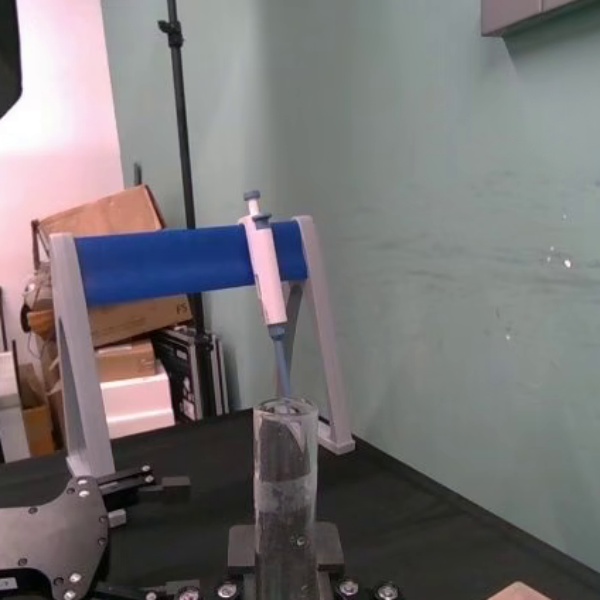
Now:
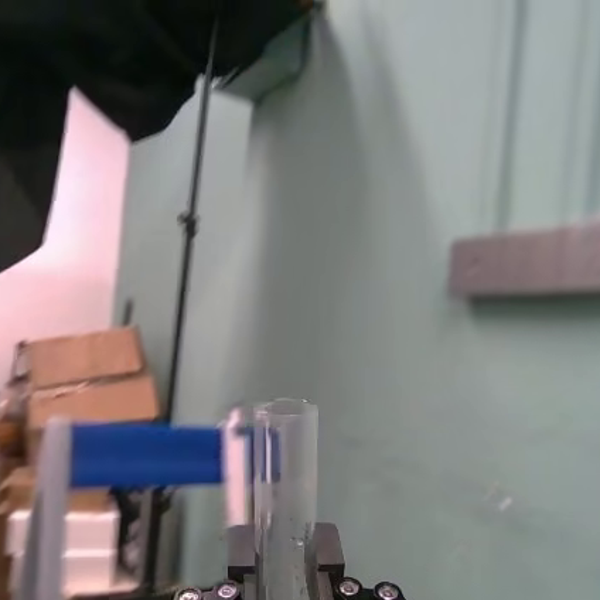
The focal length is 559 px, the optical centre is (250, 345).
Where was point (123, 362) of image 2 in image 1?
[141, 224]
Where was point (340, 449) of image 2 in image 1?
[378, 255]
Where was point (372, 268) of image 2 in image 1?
[388, 39]
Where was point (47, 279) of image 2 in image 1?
[48, 159]
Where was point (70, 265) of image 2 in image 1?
[67, 139]
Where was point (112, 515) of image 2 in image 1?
[162, 377]
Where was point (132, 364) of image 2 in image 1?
[150, 225]
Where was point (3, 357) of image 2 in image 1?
[24, 247]
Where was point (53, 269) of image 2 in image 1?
[53, 146]
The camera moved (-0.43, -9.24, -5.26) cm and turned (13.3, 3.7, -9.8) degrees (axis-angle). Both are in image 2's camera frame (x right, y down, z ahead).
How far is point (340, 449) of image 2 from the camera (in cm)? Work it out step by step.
In image 1: (378, 255)
Lens distortion: small
Without the rotation = (378, 255) rotated by (-13.3, -3.7, 9.8) degrees = (342, 405)
Parallax in y = 405 - 449 = -44 px
Pixels from centre = 405 - 345 = 60 px
Depth = (focal length × move down - pixels from centre × move ahead) / parallax = (559 × (-9.24) - 60 × (-5.26)) / (-44) = (-5165.16 - (-315.6)) / (-44) = -4849.56 / (-44) = 110.2 cm
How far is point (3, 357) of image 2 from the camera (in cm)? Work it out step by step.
In image 1: (24, 247)
Lens distortion: small
Without the rotation = (24, 247) rotated by (-13.3, -3.7, 9.8) degrees = (-4, 336)
Parallax in y = 336 - 357 = -21 px
Pixels from centre = 336 - 345 = -9 px
Depth = (focal length × move down - pixels from centre × move ahead) / parallax = (559 × (-9.24) - (-9) × (-5.26)) / (-21) = (-5165.16 - 47.34) / (-21) = -5212.5 / (-21) = 248.2 cm
